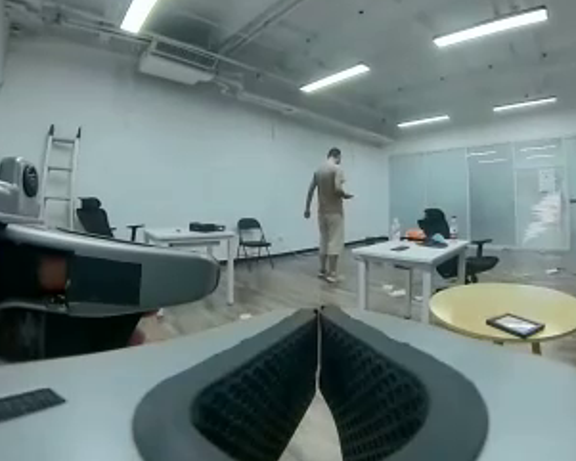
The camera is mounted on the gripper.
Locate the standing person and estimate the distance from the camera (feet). [332, 188], 12.4 feet
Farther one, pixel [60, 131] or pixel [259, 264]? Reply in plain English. My answer is pixel [259, 264].
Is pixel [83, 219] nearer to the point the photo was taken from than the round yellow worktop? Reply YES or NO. NO.
